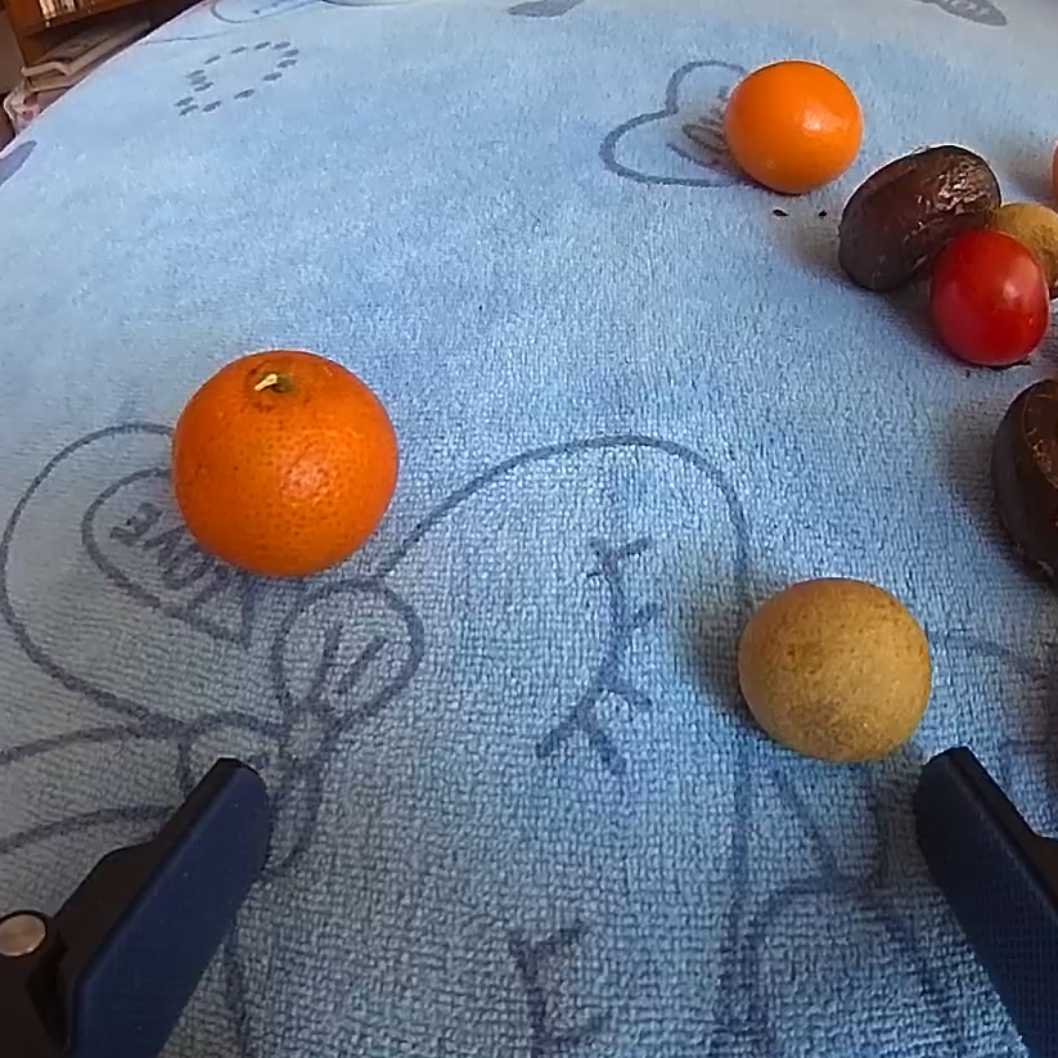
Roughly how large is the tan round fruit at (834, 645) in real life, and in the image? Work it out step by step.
True span: about 2.6 cm
Edge pixels: (834, 579), (834, 764)
Span in the image = 764 - 579 = 185 px
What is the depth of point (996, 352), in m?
0.151
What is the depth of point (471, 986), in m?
0.093
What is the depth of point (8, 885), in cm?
9.5
